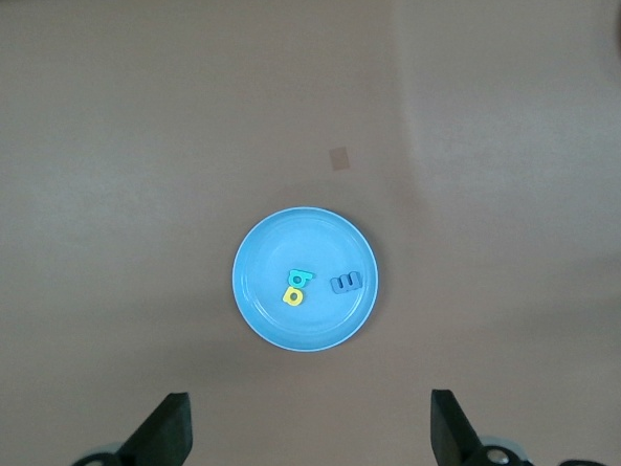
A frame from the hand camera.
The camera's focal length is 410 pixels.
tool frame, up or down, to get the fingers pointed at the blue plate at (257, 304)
down
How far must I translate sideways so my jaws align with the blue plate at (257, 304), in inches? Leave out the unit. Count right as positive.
-4.1
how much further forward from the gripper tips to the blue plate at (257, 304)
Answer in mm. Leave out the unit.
400
